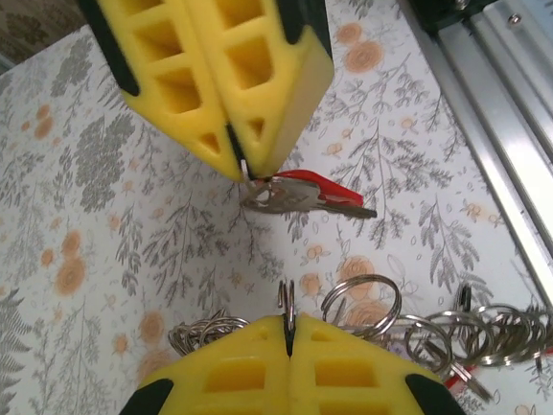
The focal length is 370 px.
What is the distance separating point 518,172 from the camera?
0.894 ft

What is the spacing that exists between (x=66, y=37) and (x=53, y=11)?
0.07 metres

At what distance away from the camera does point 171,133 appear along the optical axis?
96 millimetres

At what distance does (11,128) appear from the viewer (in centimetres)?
62.6

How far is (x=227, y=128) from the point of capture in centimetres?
9.3

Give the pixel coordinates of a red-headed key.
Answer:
[308, 192]

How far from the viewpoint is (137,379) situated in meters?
0.34

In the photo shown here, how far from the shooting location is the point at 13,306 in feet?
1.47

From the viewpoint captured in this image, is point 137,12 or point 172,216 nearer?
point 137,12

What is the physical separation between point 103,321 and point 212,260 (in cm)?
13.6

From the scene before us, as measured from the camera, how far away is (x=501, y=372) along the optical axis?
0.761 feet

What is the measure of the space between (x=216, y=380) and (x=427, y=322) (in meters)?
0.23

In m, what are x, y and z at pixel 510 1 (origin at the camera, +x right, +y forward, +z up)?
(0.212, 0.327, 0.187)

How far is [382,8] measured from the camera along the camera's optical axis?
387 millimetres

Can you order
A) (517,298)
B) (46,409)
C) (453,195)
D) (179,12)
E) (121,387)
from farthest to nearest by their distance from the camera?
(46,409), (121,387), (453,195), (517,298), (179,12)

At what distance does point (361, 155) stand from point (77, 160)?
39.2 cm

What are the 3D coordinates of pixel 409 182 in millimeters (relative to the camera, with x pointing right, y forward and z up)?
(109, 303, 20)

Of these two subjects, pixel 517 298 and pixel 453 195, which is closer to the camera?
pixel 517 298
